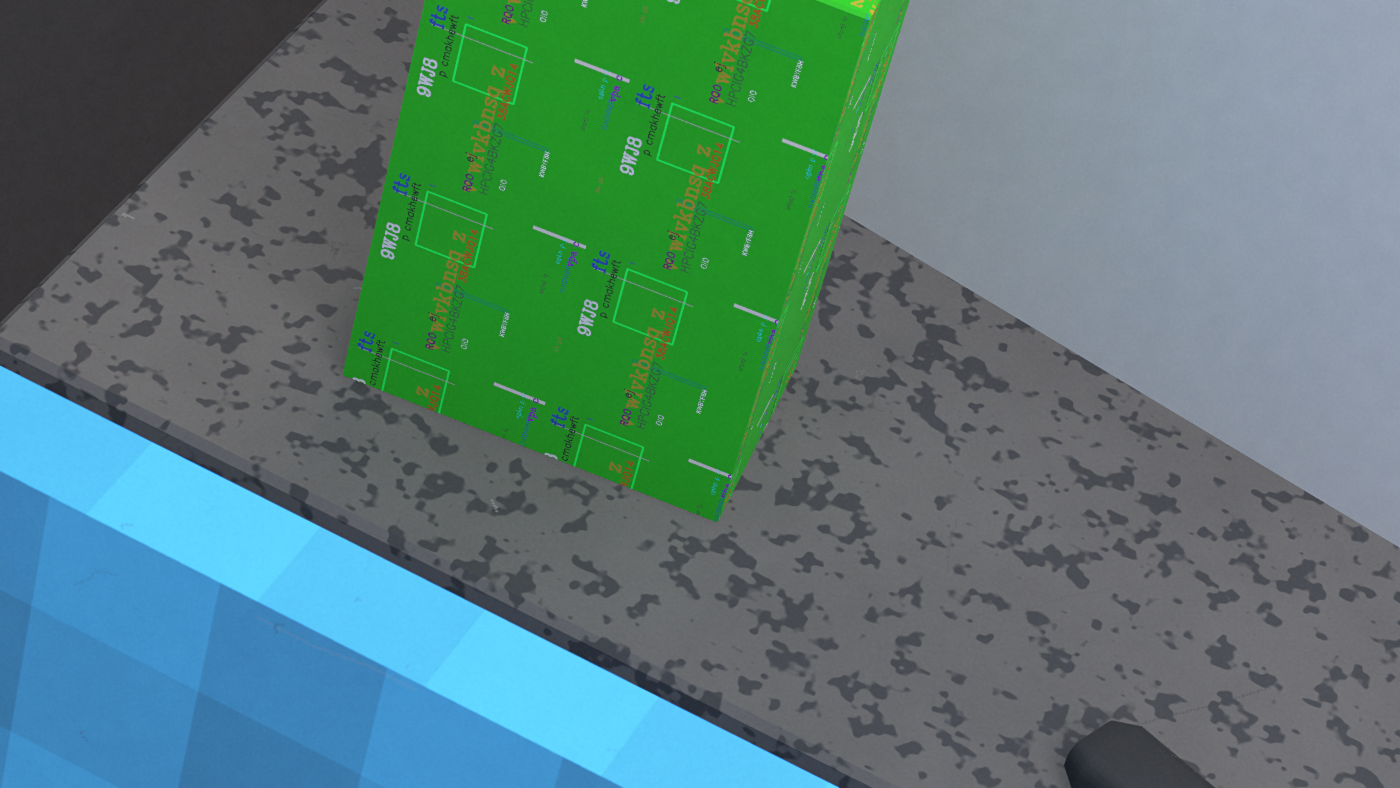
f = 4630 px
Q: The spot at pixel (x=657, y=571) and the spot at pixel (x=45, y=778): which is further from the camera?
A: That's the spot at pixel (x=657, y=571).
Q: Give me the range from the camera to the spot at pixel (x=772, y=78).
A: Depth: 1027 millimeters.
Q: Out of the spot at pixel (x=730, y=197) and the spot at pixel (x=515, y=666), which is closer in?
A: That would be the spot at pixel (x=515, y=666).
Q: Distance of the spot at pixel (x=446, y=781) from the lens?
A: That's 706 millimeters.
